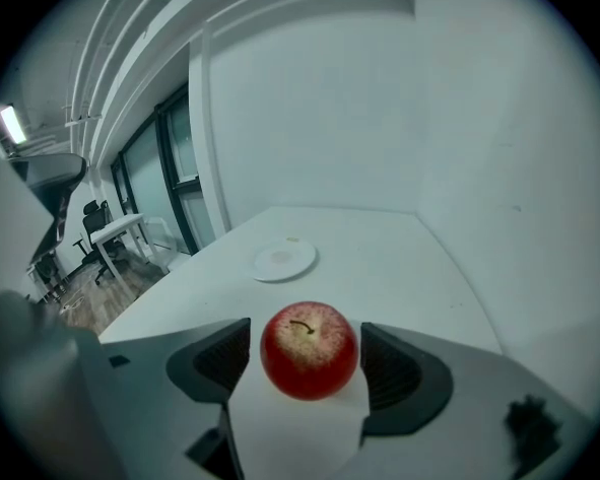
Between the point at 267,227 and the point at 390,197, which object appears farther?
the point at 390,197

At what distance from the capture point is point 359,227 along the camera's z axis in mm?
429

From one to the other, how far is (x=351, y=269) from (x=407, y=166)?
468 mm

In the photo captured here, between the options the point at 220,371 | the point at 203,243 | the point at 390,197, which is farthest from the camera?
the point at 203,243

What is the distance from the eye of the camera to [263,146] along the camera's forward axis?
1.976ft

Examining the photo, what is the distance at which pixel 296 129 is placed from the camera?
526mm

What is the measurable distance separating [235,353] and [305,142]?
2.135 ft

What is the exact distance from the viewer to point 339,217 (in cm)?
51.0

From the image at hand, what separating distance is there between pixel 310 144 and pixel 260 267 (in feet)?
1.650

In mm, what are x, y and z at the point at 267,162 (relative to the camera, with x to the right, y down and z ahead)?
(-144, -341, 632)

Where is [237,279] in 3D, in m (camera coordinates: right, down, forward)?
(-0.119, 0.074, 0.272)

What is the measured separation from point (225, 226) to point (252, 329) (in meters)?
0.805

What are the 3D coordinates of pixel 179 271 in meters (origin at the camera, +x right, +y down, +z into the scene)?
(-0.281, 0.071, 0.300)

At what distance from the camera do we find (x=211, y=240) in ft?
5.074

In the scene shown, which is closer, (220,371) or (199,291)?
(220,371)

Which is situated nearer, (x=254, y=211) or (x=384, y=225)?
(x=384, y=225)

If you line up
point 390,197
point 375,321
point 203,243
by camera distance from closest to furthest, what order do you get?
point 375,321, point 390,197, point 203,243

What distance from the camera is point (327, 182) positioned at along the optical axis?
587 mm

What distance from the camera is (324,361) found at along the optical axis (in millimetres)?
68

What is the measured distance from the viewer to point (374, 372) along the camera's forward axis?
0.196ft

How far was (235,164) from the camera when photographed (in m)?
0.690

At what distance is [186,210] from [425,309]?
1.972 metres

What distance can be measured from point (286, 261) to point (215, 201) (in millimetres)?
702
